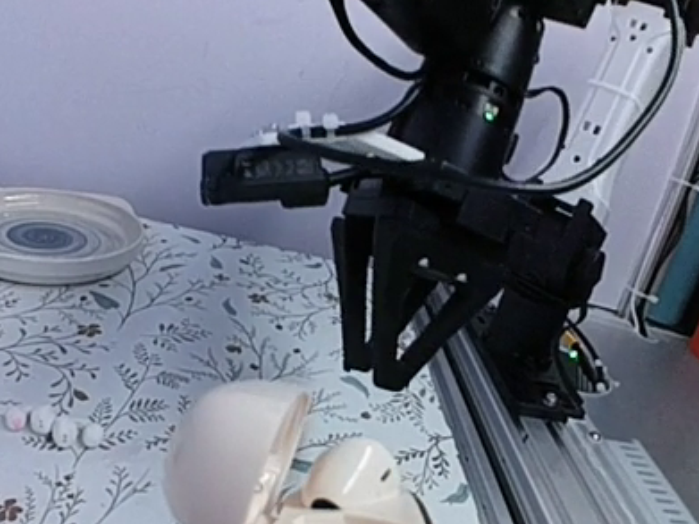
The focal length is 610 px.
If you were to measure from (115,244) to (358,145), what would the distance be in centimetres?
34.8

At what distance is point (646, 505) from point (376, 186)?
0.287 meters

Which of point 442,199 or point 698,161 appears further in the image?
point 698,161

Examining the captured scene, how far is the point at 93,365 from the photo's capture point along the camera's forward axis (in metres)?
0.357

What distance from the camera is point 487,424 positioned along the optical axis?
41.9 centimetres

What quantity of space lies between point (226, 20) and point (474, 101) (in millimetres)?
437

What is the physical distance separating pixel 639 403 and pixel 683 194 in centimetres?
32.7

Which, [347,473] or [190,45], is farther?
[190,45]

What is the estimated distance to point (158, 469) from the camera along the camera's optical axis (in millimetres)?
288

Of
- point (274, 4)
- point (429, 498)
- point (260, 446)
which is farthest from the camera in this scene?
point (274, 4)

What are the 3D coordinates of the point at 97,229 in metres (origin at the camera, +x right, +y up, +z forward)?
(-0.237, 0.032, 0.541)

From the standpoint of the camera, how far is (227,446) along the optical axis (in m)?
0.069

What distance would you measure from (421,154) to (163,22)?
1.581 feet

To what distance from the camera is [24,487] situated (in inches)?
9.67

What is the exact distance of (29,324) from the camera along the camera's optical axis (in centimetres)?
37.8

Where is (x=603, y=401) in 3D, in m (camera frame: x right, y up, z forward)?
(0.225, -0.121, 0.498)

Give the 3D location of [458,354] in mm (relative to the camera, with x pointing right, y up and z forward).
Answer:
(93, -79, 511)

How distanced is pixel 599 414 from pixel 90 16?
657 mm

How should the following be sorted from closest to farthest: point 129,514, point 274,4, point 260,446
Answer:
1. point 260,446
2. point 129,514
3. point 274,4

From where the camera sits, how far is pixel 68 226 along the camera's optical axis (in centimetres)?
53.2

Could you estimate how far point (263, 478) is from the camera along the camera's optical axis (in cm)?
6.7

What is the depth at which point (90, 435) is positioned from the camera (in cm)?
28.7

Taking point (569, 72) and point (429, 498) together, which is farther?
point (569, 72)
